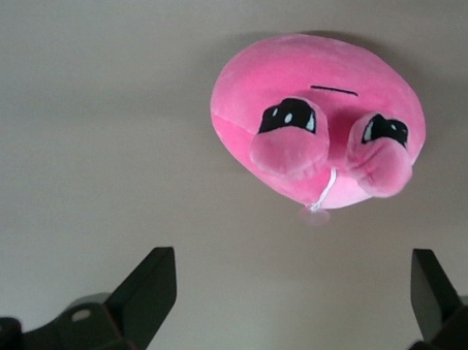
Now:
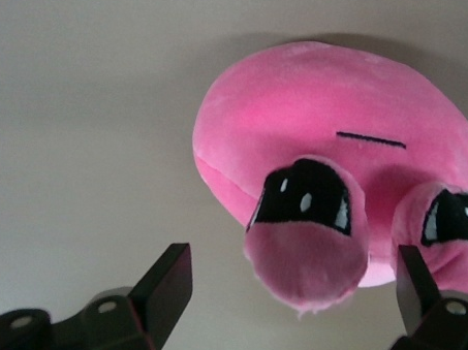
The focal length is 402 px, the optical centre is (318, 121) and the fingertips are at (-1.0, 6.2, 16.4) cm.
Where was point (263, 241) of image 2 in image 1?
[262, 141]
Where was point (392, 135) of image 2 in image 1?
[348, 87]
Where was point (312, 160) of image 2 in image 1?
[293, 98]
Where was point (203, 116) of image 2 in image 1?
[218, 86]
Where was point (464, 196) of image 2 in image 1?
[393, 120]
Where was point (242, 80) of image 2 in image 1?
[246, 58]
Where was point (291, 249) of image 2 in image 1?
[279, 142]
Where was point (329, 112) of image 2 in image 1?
[305, 73]
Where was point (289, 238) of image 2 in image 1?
[278, 136]
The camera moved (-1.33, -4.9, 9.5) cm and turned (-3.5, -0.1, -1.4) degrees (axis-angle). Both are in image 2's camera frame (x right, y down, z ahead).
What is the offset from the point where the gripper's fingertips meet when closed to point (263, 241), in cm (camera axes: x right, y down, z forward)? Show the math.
Same point in image 1: (262, 141)
Lens distortion: small
Corrected for the turn = (262, 141) rotated by (3.5, 0.1, 1.4) degrees = (263, 115)
Parallax in y = 115 - 241 = -126 px
Pixels from centre = 115 - 121 = -6 px
Depth = (focal length * move down - pixels from centre * move ahead) / parallax = (402 * (-4.9) - (-6) * 9.5) / (-126) = (-1969.8 - (-57)) / (-126) = -1912.8 / (-126) = 15.2 cm
Right of the camera = (x - centre x) * depth / focal length = (263 - 318) * 15.2 / 402 = -2.1 cm
Down from the camera = (y - centre y) * depth / focal length = (241 - 121) * 15.2 / 402 = 4.5 cm
Offset = (right, down, depth) - fingertips = (-2.1, 4.5, 15.2) - (-1.0, 6.2, 16.4) = (-1.1, -1.7, -1.2) cm
If I closed now, would that point be between the fingertips? maybe
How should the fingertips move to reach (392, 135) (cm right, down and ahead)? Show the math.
Same point in image 1: (348, 87)
Lens distortion: small
Corrected for the turn = (348, 87) rotated by (3.5, 0.1, 1.4) degrees = (350, 63)
Parallax in y = 63 - 135 = -72 px
Pixels from centre = 63 - 121 = -58 px
Depth = (focal length * move down - pixels from centre * move ahead) / parallax = (402 * (-4.9) - (-58) * 9.5) / (-72) = (-1969.8 - (-551)) / (-72) = -1418.8 / (-72) = 19.7 cm
Right of the camera = (x - centre x) * depth / focal length = (392 - 318) * 19.7 / 402 = 3.6 cm
Down from the camera = (y - centre y) * depth / focal length = (135 - 121) * 19.7 / 402 = 0.7 cm
Offset = (right, down, depth) - fingertips = (3.6, 0.7, 19.7) - (-1.0, 6.2, 16.4) = (4.6, -5.5, 3.3) cm
If I closed now, would that point be between the fingertips? no
